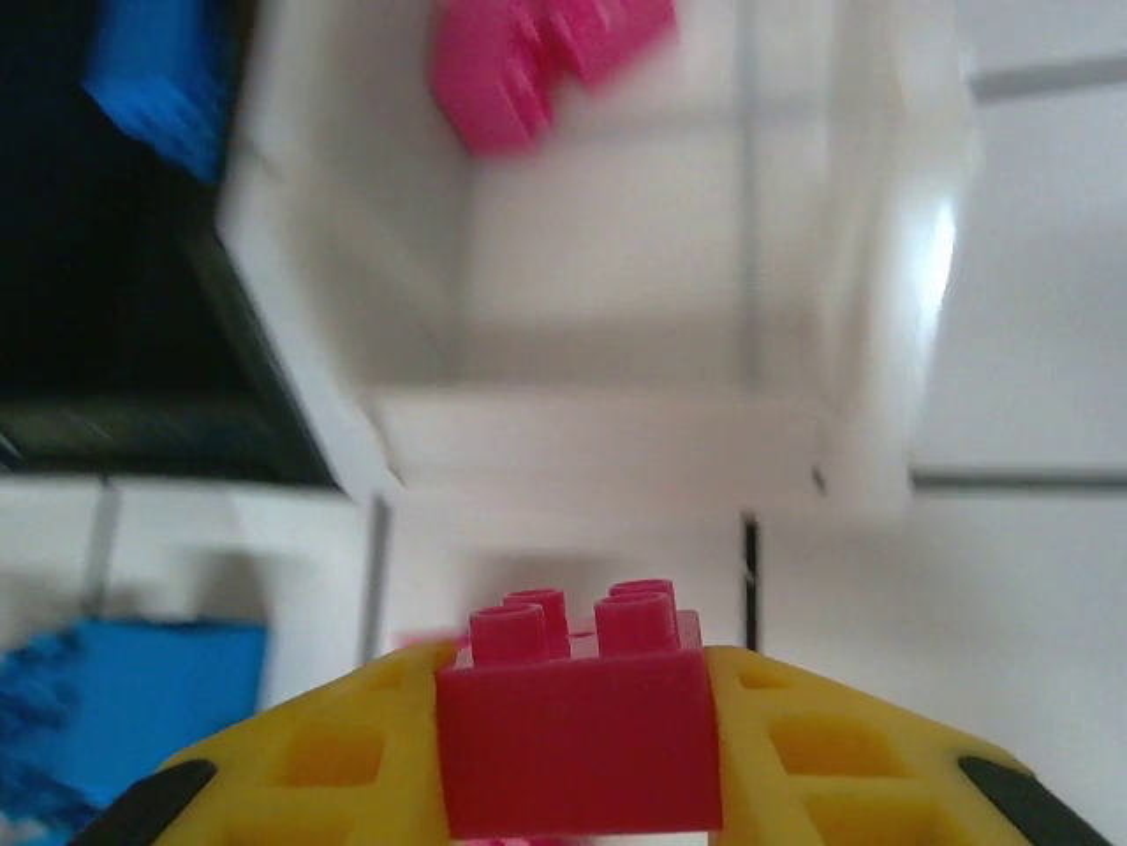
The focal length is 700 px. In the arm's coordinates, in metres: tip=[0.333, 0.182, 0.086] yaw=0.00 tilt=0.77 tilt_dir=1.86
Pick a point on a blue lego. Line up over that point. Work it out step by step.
Blue lego: pixel (162, 53)
Going straight down, the gripper lands at: (578, 687)
Gap right in the picture ≈ -0.138 m
Gap up in the picture ≈ 0.180 m
Picture right, in the arm's axes = (cos(yaw), sin(yaw)) = (cos(0.00), sin(0.00)) = (1.000, 0.000)
Picture up, in the arm's axes = (-sin(yaw), cos(yaw)) = (0.000, 1.000)
Move = gap right * picture right + gap up * picture up = -0.138 * (1.000, 0.000) + 0.180 * (0.000, 1.000) = (-0.138, 0.180) m
New position = tip + move = (0.333, 0.182) + (-0.138, 0.180) = (0.195, 0.362) m
Length of the move = sqrt((-0.138)^2 + 0.180^2) = 0.227 m
Lined up before the move (within 0.02 m)? 0.227 >= 0.02, so no
